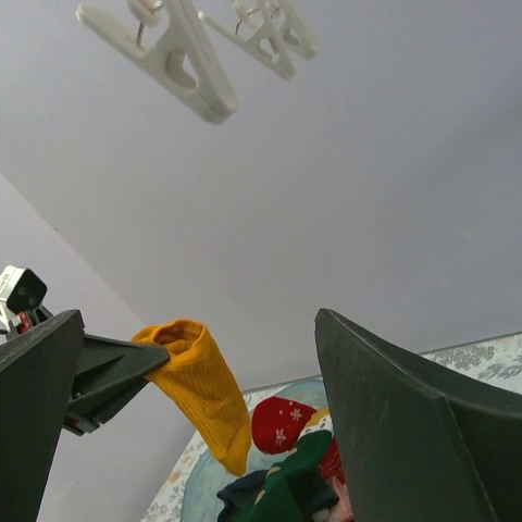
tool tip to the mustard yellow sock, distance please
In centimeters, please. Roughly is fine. 20
